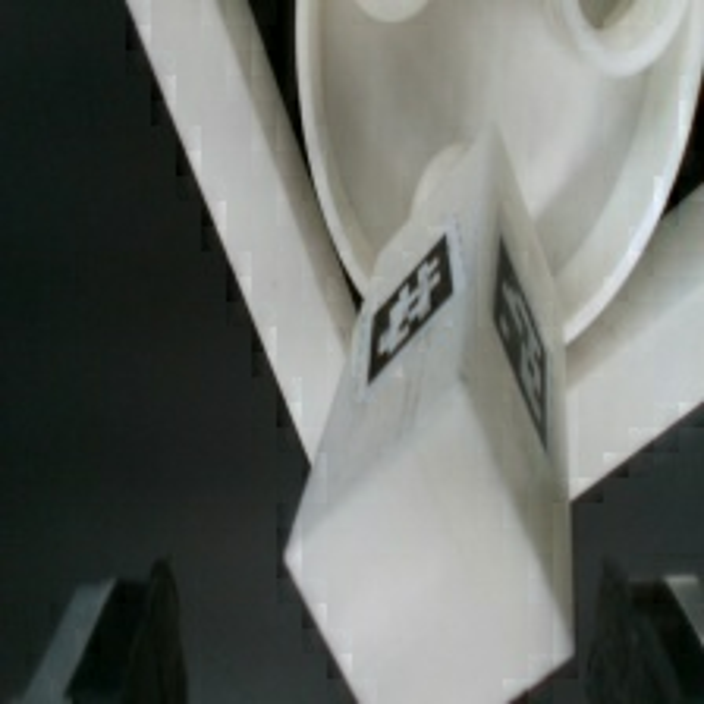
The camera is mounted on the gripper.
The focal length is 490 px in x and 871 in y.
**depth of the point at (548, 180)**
5.9 inches

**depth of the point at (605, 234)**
5.7 inches

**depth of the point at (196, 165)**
5.3 inches

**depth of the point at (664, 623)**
2.8 inches

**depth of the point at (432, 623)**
3.2 inches

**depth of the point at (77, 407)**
7.3 inches

